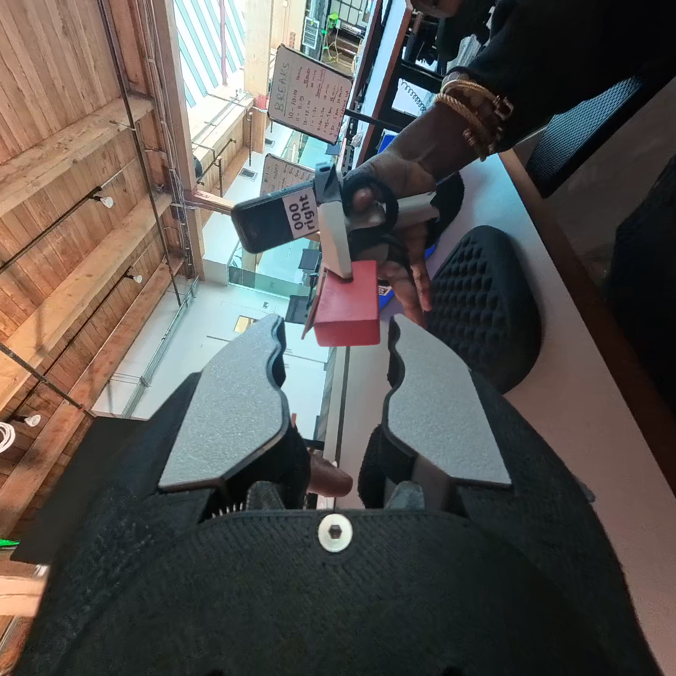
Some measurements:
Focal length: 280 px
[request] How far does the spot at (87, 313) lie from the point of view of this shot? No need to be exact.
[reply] 3.7 metres
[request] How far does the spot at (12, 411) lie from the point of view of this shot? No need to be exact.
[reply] 3.0 metres
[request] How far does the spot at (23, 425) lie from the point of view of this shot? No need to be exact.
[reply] 3.1 metres
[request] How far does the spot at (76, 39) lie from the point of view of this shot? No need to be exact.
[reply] 2.7 metres
